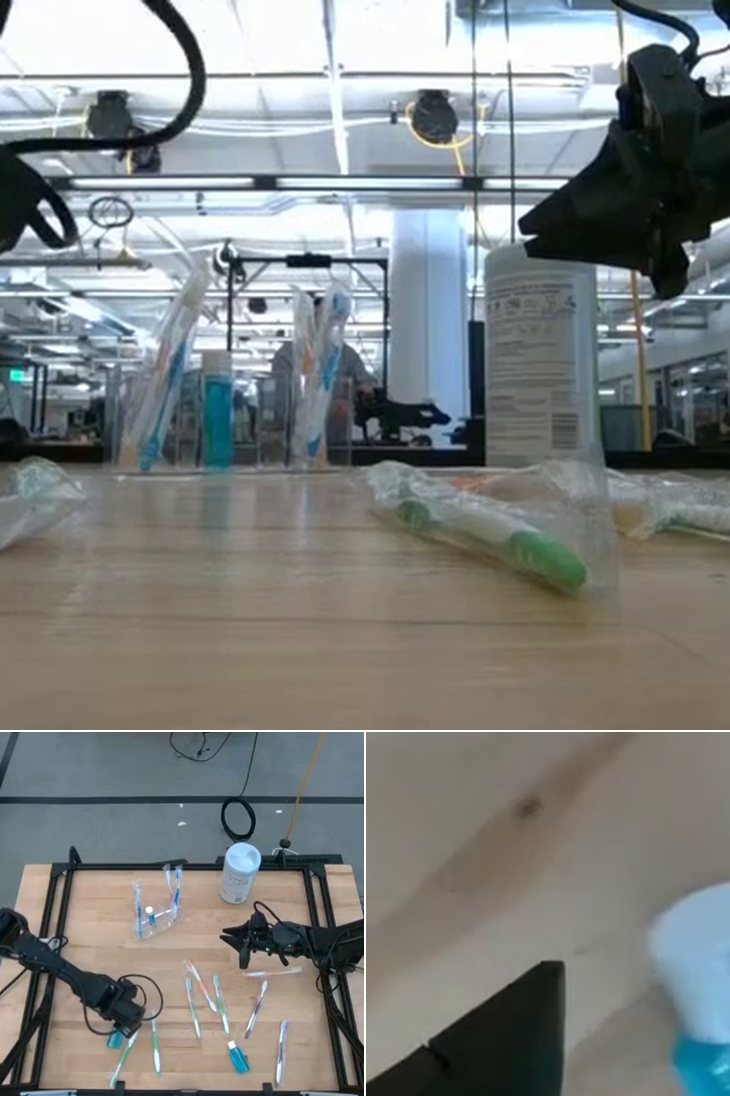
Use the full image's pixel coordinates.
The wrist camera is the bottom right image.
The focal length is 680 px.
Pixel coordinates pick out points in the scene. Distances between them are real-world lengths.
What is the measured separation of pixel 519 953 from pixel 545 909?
11 millimetres

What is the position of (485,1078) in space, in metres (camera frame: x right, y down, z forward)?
(-0.006, 0.016, 0.070)

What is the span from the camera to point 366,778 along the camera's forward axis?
121mm

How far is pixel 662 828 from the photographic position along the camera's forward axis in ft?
0.403

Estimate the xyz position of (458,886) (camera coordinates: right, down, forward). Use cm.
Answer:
(-1.7, -0.5, 13.0)

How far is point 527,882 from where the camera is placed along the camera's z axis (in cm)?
12.9

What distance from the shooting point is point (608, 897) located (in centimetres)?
13.0

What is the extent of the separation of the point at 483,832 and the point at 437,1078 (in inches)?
2.48

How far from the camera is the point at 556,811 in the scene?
122mm

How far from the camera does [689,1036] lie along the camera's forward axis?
14.1 centimetres

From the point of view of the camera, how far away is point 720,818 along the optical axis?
0.398 feet

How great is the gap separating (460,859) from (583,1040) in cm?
4.8

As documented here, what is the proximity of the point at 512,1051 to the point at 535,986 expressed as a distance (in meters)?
0.020

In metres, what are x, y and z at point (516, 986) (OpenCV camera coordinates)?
(-0.004, 0.010, 0.096)

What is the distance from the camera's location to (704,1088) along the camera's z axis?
13.7cm

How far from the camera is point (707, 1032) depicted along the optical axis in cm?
13.4
